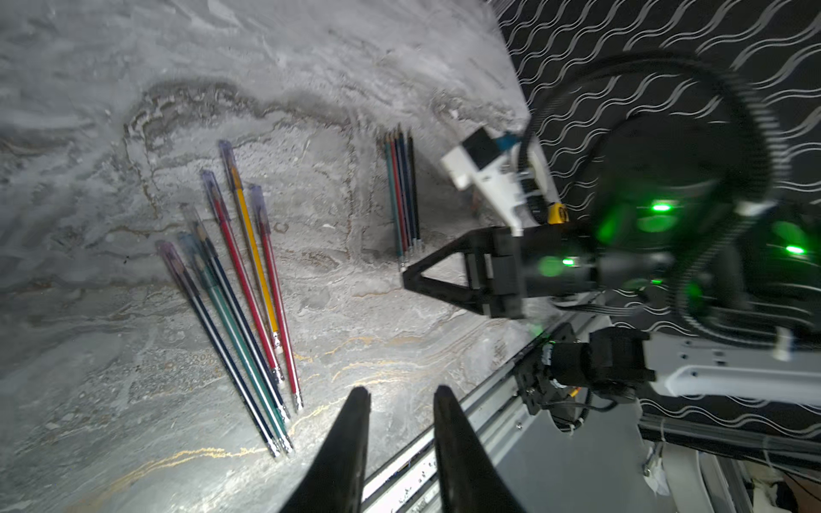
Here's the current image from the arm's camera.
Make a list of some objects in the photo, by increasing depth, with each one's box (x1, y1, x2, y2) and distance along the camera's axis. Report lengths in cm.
black pencil: [157, 241, 280, 457]; 23.3 cm
teal pencil: [179, 232, 293, 453]; 24.2 cm
black pencil: [181, 204, 292, 452]; 24.8 cm
red pencil: [202, 170, 284, 383]; 26.1 cm
yellow pencil: [219, 140, 284, 382]; 27.3 cm
red pencil: [250, 185, 304, 411]; 28.3 cm

